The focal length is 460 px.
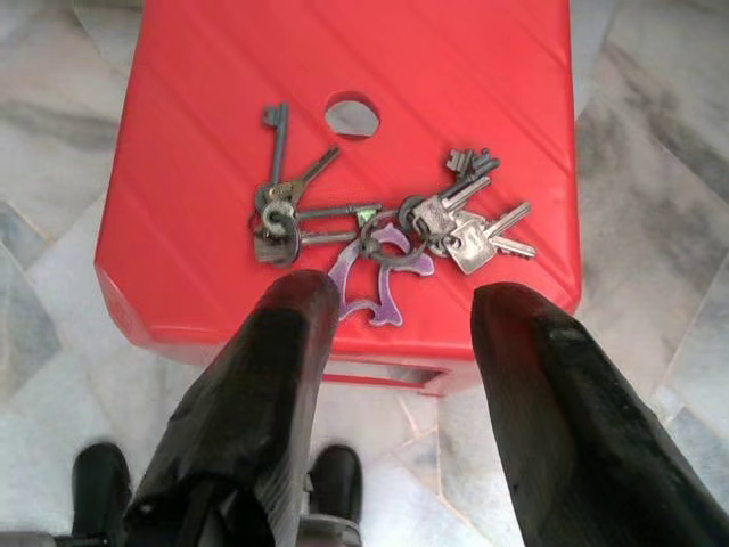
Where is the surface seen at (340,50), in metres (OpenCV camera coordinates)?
(-0.013, -0.123, 0.261)

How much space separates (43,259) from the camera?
64.5 centimetres

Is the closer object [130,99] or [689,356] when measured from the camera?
[130,99]

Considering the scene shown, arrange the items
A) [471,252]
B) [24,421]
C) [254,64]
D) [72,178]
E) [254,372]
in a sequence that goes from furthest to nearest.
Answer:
1. [72,178]
2. [24,421]
3. [254,64]
4. [471,252]
5. [254,372]

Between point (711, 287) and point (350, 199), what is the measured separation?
2.402 ft

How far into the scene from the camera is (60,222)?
0.659 m

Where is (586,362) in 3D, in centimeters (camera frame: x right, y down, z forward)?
(3.2, 1.4, 6.4)

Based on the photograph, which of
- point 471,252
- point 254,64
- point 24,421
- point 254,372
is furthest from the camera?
point 24,421

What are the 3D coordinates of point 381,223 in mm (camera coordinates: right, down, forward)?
(10, -21, 234)

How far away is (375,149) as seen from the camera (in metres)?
0.246

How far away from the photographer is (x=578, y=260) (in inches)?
9.48

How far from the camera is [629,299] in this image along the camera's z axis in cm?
69.6

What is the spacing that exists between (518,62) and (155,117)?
0.690 ft

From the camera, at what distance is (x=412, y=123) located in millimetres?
252

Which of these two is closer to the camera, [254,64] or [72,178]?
[254,64]

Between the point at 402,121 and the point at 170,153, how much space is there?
12.6 cm

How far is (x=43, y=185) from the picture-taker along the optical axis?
673 mm

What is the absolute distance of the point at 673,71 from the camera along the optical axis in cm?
81.4

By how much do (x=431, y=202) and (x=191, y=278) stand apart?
4.99 inches

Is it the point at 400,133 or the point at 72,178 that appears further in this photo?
the point at 72,178

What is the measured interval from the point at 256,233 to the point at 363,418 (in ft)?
1.498

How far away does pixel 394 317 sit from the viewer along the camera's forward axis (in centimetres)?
22.5

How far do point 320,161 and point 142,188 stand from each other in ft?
0.307
